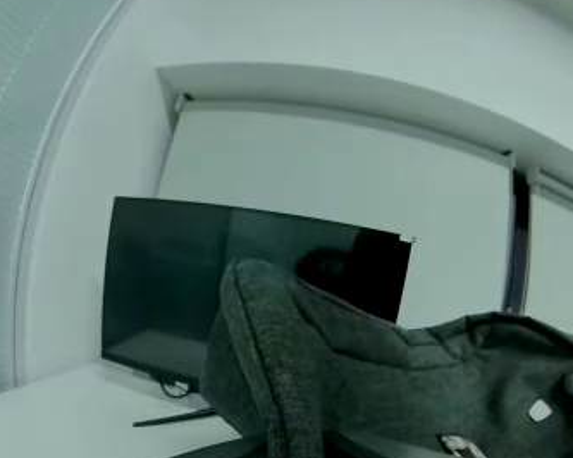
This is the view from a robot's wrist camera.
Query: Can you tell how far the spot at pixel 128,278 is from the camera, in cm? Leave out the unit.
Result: 49.7
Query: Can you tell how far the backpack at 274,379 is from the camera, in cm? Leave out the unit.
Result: 8.6
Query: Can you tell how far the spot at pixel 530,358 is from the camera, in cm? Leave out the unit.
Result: 20.1
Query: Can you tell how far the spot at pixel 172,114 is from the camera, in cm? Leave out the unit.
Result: 101.4
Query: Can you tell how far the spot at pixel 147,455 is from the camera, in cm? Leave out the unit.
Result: 30.3
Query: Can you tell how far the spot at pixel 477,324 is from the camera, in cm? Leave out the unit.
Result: 25.8
